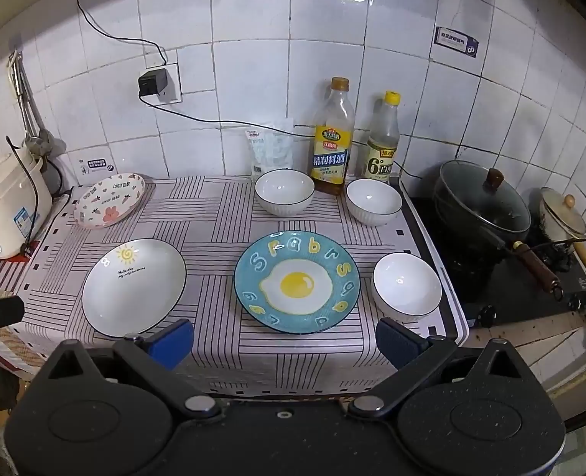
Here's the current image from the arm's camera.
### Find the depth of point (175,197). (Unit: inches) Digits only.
25.0

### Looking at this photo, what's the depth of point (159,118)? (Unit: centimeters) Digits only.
57.9

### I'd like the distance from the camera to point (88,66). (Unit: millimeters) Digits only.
443

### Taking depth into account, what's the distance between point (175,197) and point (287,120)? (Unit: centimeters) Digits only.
31.3

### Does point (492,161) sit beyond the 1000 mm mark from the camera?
Nope.

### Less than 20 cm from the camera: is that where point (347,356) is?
Nope.

